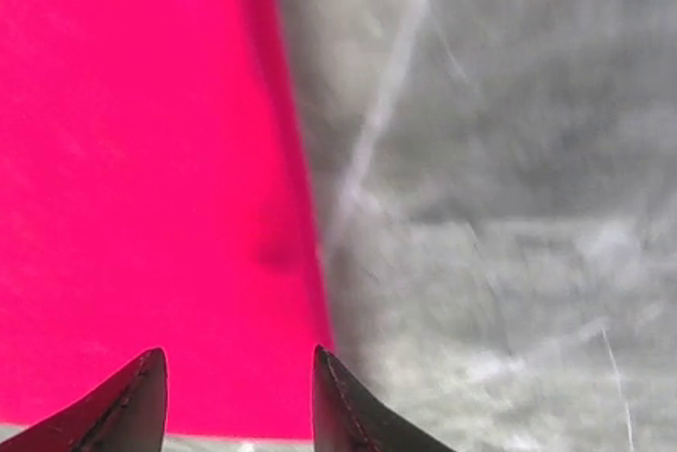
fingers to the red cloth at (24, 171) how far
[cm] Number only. 8.5
